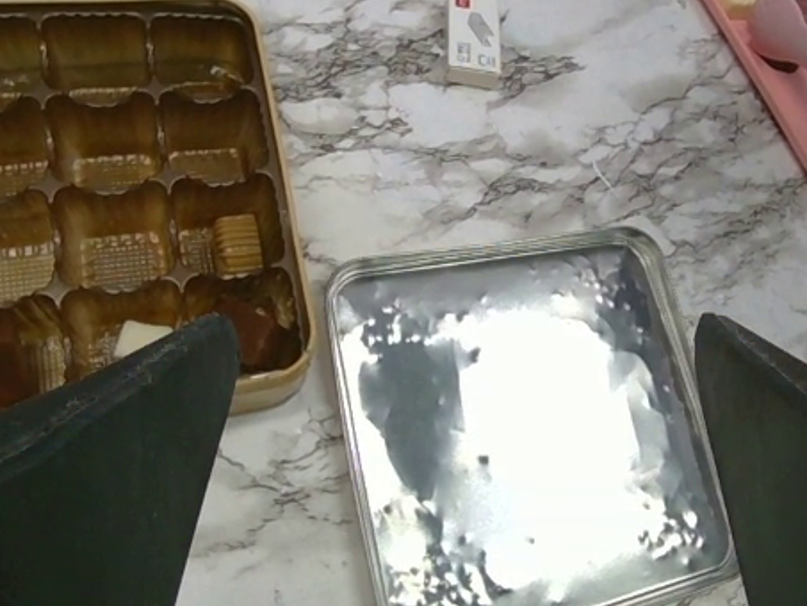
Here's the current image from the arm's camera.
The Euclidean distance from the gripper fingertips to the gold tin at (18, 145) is 0.269 meters.
